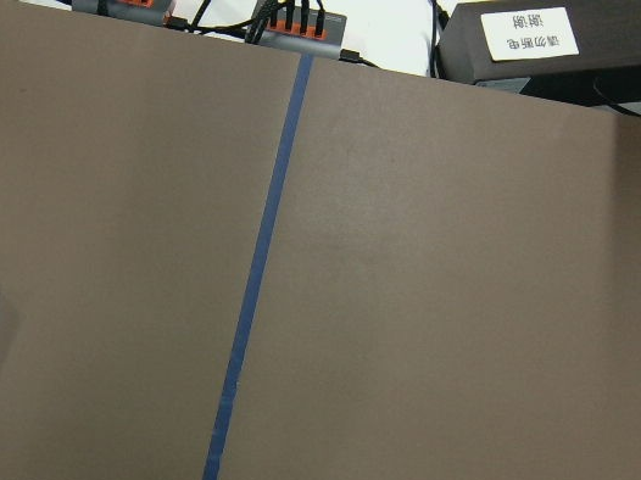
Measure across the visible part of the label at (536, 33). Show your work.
Physical span ≈ 7.9 cm
Endpoints: (486, 38), (571, 31)
Span in the image = √((571 − 486)² + (38 − 31)²) = 85 px
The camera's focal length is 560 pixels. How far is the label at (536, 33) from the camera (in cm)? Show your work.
Distance = focal length × physical span ÷ span in the image = 560 × 7.9 ÷ 85 = 52.0 cm
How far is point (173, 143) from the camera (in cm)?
44.1
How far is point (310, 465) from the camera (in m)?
0.385
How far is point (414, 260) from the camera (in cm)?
42.0
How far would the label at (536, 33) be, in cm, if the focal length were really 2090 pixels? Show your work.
Distance = focal length × physical span ÷ span in the image = 2090 × 7.9 ÷ 85 = 194.2 cm
